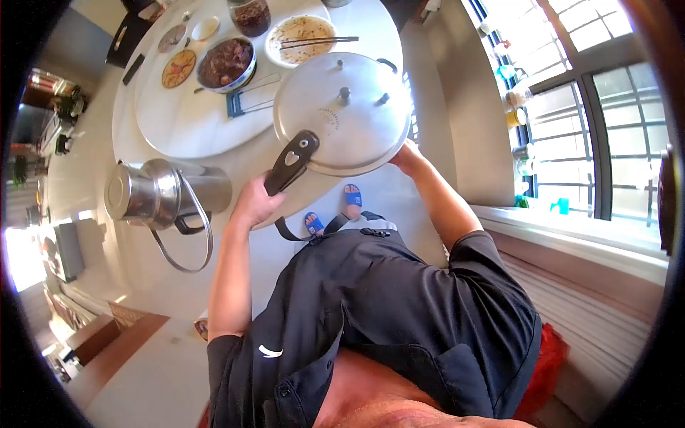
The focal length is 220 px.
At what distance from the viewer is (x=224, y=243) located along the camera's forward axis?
355 millimetres

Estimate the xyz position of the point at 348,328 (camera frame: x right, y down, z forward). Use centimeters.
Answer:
(0.9, 13.9, 21.0)

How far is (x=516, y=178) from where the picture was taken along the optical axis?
0.858 meters

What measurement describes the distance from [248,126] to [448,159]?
56.98 inches

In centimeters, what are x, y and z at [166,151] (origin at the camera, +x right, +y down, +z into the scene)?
(-61.9, -17.4, 58.2)

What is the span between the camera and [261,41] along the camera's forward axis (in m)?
0.550

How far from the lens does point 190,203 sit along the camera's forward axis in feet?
1.243

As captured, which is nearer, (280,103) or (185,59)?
(280,103)

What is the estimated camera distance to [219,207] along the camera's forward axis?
0.567 metres

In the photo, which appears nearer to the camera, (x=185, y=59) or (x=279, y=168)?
(x=279, y=168)

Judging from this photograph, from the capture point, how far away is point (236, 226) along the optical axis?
0.358m

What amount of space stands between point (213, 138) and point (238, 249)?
0.413 meters

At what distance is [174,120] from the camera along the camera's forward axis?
56.1cm

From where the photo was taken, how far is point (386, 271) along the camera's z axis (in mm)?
278

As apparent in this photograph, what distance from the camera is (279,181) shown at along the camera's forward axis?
410mm

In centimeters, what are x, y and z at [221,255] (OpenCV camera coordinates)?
(-21.9, 10.0, 35.0)

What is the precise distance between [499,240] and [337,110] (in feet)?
2.766

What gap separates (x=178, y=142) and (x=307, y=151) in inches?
20.66

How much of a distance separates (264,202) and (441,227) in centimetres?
36.0

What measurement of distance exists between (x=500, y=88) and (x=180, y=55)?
1.501 meters
